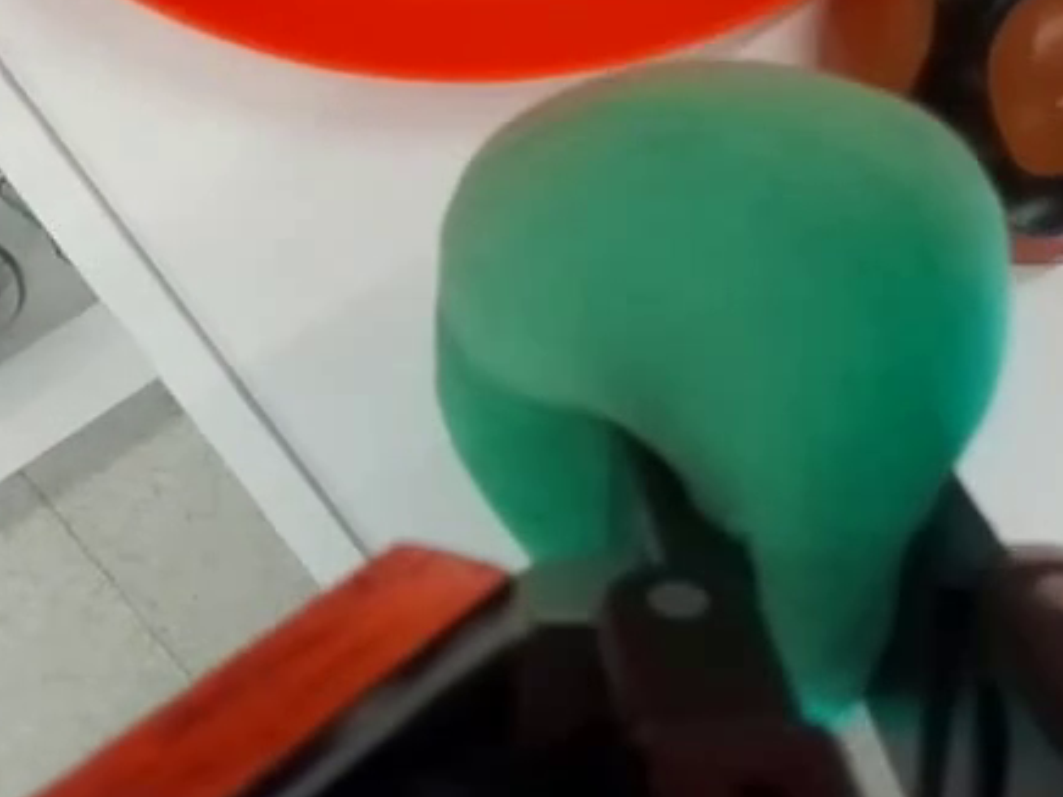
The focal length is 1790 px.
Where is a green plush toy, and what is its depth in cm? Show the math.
Pixel: (725, 247)
Edge pixels: (445, 229), (957, 453)
Apparent size = sqrt((957 - 445)**2 + (453 - 229)**2) = 559 px
True size ~ 5.1 cm
Depth = focal length * true size / apparent size = 1790 * 5.1 / 559 = 16.3 cm
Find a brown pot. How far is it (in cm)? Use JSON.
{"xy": [1061, 10], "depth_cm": 23.9}
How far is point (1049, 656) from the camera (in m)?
0.120
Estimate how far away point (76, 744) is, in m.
1.182
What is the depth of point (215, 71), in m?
0.258
